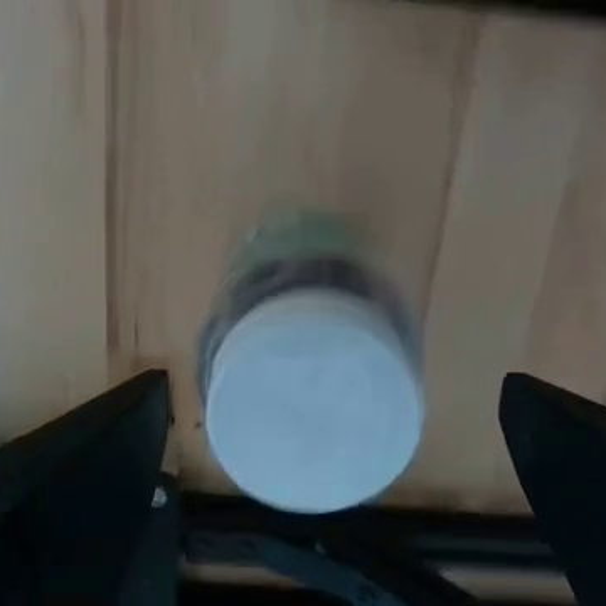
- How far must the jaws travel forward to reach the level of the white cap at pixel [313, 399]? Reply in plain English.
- Along where the gripper points, the separation between its tips and the white cap at pixel [313, 399] is 0.013 m.
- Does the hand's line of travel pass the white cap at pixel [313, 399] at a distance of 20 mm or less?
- Yes
